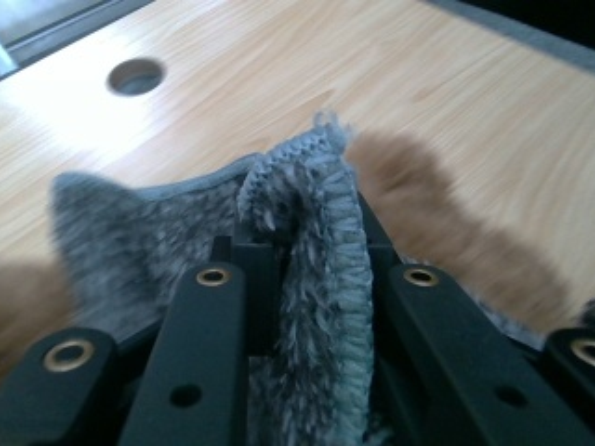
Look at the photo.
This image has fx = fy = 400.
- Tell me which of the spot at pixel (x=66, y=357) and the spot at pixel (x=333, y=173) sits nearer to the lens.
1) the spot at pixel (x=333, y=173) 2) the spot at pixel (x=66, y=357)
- 2)
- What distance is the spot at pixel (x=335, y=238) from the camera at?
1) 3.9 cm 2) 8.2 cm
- 2)
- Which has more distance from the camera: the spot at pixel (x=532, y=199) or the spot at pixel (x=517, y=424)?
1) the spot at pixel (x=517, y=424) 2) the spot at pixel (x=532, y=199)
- 2)
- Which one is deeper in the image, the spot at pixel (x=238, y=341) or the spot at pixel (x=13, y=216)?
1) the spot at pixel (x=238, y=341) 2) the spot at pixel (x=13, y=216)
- 2)
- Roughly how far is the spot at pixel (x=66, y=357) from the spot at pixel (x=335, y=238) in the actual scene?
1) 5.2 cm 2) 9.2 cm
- 1)
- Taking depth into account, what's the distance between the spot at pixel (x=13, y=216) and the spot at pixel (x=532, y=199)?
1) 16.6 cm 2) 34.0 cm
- 2)
